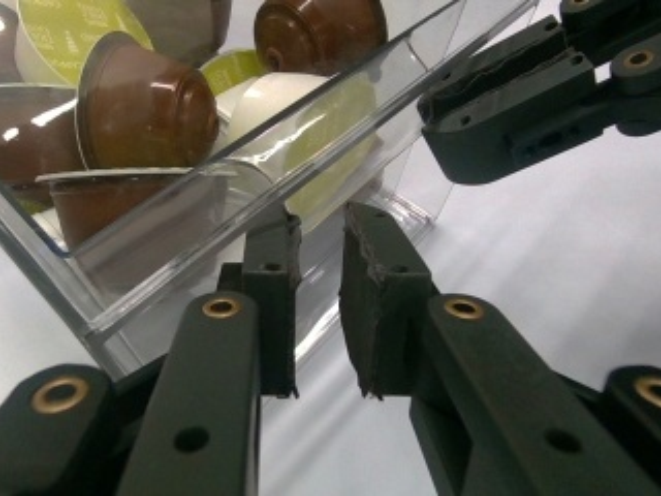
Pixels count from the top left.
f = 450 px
[request] Please tell me the depth of point x=478, y=244 as seen from the camera. Measure in centimeters. Roughly is fine. Number only.
[reply] 22
[request] Which sits in front relative to the camera, point x=211, y=240 or point x=496, y=166?
[reply] point x=211, y=240
[request] Find the distance between point x=412, y=56 and point x=211, y=240. Measure in centimeters. Roughly is fine. Number only.
[reply] 8
[request] Which of these is closer to the viewer: point x=253, y=269 or point x=527, y=40?
[reply] point x=253, y=269
[request] What's the depth of point x=412, y=56 in this frame, in centimeters? Roughly is fine. Number only.
[reply] 12
